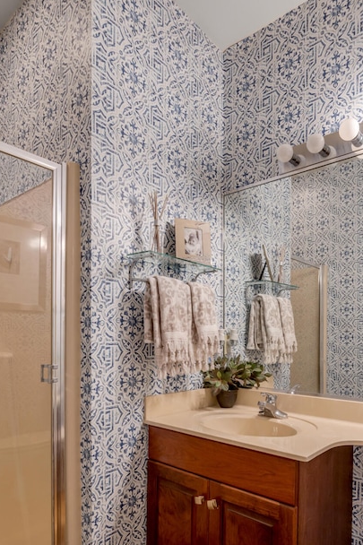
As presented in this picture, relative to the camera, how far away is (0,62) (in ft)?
7.96

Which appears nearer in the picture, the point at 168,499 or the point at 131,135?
the point at 168,499

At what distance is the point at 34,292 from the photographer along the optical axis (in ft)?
5.12

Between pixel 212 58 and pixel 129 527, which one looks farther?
pixel 212 58

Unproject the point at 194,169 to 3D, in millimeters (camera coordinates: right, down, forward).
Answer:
(78, -523, 2067)

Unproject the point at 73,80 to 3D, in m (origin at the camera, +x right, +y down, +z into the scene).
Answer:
(-0.44, -0.79, 1.77)

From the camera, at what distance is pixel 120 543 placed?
1.48 meters

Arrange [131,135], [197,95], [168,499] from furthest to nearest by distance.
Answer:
[197,95], [131,135], [168,499]

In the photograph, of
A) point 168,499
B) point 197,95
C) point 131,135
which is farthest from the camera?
point 197,95

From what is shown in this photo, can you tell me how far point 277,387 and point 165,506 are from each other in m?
0.77

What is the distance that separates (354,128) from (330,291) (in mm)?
686

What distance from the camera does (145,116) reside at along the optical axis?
6.08 ft

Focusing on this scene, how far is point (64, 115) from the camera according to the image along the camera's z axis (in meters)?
1.80

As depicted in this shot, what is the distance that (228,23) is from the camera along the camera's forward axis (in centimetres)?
218

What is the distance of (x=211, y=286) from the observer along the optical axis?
6.64ft

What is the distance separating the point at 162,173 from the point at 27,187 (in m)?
0.60

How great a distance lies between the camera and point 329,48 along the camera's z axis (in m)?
1.84

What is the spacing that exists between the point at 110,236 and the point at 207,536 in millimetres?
1264

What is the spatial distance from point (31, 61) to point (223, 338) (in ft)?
5.56

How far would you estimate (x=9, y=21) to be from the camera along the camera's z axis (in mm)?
2364

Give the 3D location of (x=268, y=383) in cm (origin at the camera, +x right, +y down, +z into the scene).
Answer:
(46, 59, 187)
